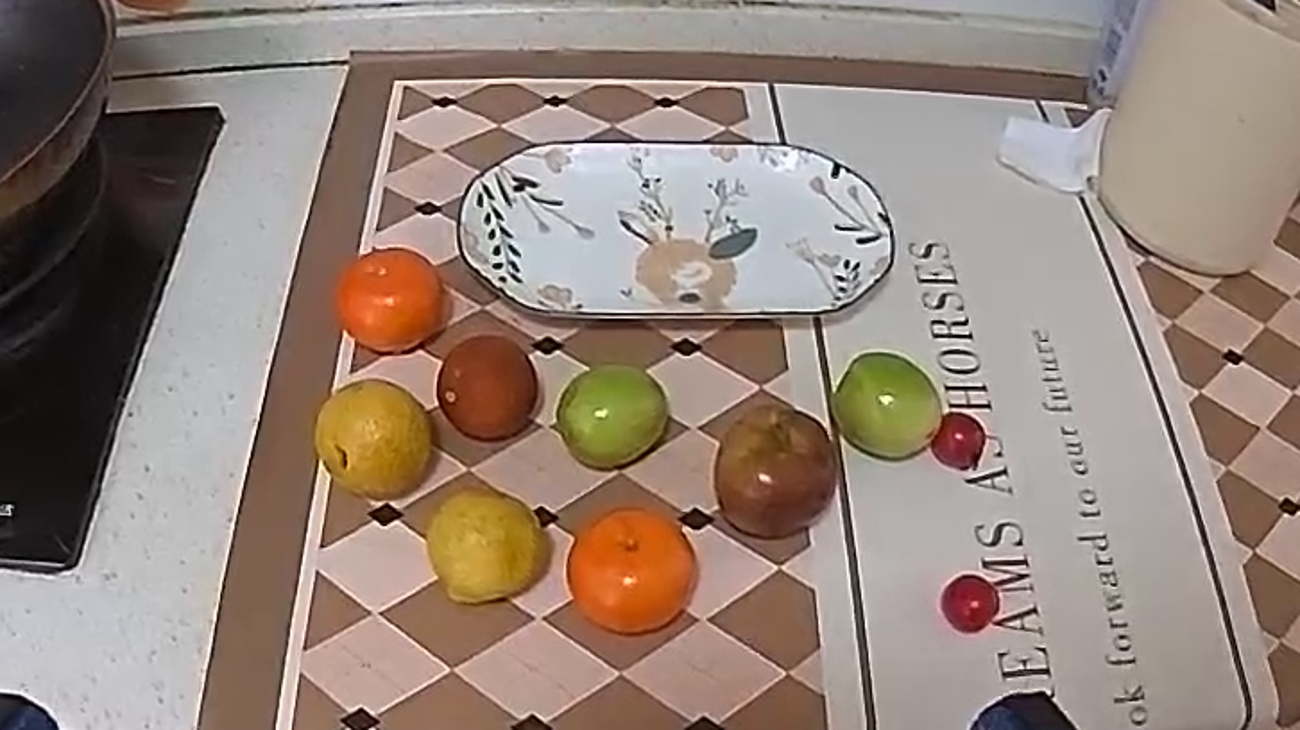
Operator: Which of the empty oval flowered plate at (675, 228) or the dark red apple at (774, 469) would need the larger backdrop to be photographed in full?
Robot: the empty oval flowered plate
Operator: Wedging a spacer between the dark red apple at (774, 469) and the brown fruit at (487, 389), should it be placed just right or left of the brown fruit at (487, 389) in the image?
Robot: right
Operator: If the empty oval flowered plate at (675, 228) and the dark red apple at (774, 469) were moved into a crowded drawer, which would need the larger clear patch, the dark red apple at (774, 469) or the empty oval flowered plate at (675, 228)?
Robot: the empty oval flowered plate
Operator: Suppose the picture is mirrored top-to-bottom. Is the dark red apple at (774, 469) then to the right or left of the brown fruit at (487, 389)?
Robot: right
